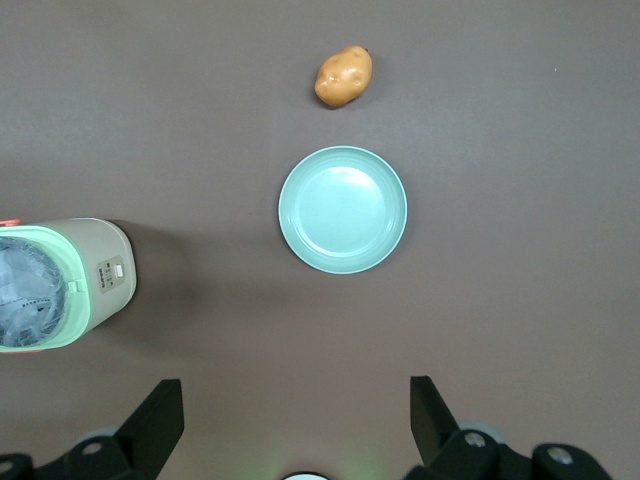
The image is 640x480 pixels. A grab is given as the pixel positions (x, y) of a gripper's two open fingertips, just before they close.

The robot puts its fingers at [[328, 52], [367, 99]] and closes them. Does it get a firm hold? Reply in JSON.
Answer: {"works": true}

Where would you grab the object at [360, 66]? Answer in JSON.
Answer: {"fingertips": [[329, 52], [357, 105]]}

